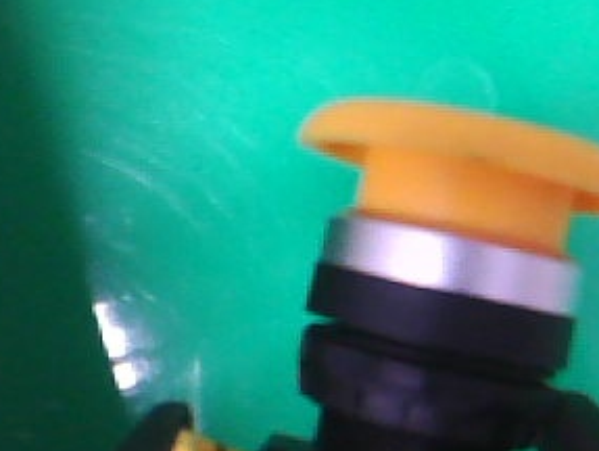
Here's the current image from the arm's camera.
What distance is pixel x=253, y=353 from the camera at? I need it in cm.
About 18.3 centimetres.
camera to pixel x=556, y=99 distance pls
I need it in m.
About 0.190 metres.
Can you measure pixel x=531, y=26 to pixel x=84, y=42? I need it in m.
About 0.082 metres.
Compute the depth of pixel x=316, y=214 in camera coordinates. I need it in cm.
About 18.5 centimetres.
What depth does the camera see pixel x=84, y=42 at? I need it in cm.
About 18.4 centimetres.
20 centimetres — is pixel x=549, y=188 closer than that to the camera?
Yes.
